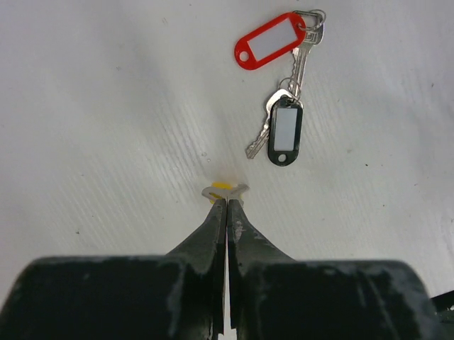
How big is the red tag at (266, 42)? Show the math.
Actual size ≈ 4.8 cm
Opposite edges: (236, 59), (304, 22)
Size in pixels = √((304 − 236)² + (59 − 22)²) = 77 px
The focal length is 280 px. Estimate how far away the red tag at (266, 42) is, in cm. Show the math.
Distance = focal length × actual size / size in pixels = 280 × 4.8 / 77 = 17.5 cm
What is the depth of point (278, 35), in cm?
17.6
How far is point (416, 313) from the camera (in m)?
0.030
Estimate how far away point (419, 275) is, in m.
0.226
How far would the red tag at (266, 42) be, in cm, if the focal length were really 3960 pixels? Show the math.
Distance = focal length × actual size / size in pixels = 3960 × 4.8 / 77 = 246.9 cm
